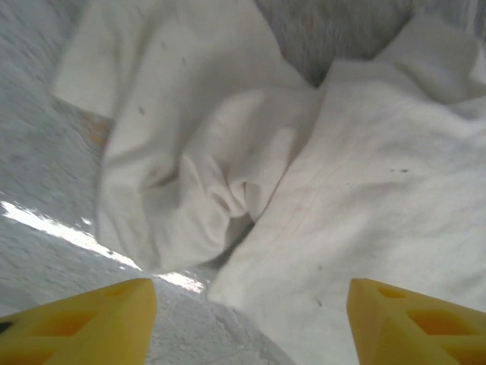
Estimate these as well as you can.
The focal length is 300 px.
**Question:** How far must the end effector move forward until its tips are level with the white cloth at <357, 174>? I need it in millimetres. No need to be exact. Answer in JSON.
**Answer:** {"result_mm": 70}

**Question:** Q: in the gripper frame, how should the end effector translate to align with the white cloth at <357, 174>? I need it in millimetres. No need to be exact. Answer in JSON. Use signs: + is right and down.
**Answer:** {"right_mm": 54, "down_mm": -11}

